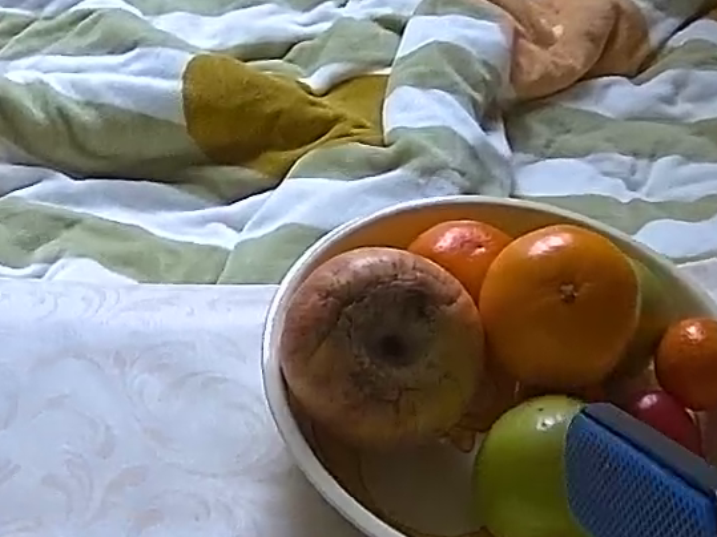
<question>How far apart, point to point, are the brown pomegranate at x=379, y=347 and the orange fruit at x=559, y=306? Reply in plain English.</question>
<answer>Best guess: 62 millimeters.</answer>
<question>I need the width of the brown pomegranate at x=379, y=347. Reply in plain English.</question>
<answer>I'd put it at 70 millimeters.</answer>
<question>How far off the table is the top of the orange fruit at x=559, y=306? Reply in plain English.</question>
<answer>It reaches 84 millimeters.</answer>
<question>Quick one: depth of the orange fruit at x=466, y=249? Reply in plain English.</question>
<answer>Close to 380 millimeters.</answer>
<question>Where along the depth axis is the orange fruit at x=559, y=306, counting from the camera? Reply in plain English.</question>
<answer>320 millimeters, roughly.</answer>
